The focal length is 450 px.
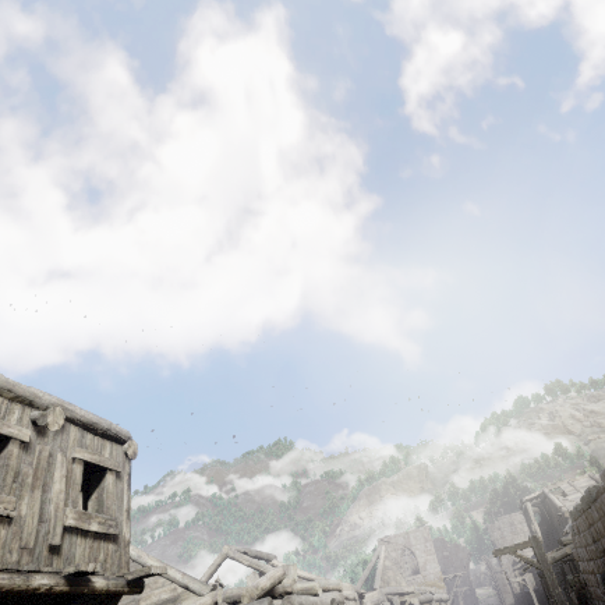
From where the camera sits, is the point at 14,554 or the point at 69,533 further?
the point at 69,533

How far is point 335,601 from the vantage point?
16.9 metres

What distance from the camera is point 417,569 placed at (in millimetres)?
53149

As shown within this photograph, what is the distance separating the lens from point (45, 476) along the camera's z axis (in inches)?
340

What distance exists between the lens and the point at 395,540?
5059 cm

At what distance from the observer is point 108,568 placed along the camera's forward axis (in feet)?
30.2

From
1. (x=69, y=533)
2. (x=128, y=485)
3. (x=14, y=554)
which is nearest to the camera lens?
(x=14, y=554)

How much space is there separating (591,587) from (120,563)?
1661 cm

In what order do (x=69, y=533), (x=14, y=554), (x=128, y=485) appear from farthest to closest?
(x=128, y=485)
(x=69, y=533)
(x=14, y=554)

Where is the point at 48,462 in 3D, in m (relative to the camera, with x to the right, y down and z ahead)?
(-4.48, 2.85, 8.80)

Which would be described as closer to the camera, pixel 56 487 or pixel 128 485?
pixel 56 487

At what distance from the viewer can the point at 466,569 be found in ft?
219

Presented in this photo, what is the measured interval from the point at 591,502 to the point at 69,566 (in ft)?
43.9

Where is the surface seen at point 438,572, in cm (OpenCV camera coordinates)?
(1494, 2880, 4774)

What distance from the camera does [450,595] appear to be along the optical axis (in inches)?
1844

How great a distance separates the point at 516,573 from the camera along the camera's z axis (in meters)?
55.4

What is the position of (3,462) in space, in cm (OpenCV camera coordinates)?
(-475, 256, 801)

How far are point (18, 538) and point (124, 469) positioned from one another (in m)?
2.94

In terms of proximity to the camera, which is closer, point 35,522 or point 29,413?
point 35,522

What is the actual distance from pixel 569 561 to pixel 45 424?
102ft

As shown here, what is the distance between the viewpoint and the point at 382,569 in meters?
33.9

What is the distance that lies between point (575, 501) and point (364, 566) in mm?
29753

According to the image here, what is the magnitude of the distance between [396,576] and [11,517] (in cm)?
3621
